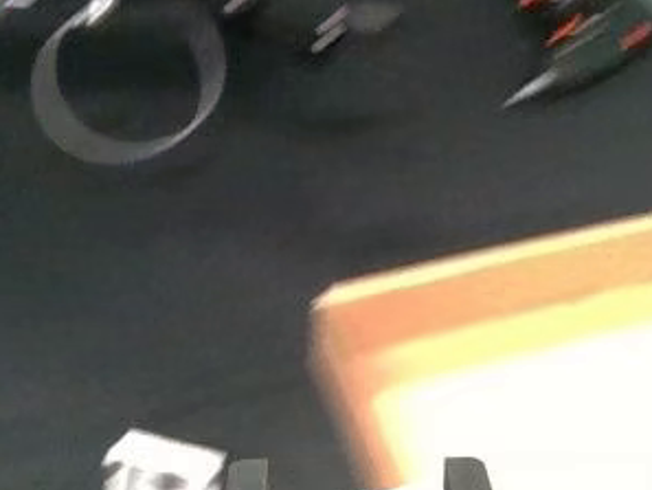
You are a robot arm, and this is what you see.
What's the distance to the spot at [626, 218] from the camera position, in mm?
443 mm

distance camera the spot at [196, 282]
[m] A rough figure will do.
0.39 m

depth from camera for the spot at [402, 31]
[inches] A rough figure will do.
21 in

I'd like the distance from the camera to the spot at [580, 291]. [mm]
398 mm

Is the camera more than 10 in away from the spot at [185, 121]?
yes

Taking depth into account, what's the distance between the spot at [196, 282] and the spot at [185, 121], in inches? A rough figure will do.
4 in

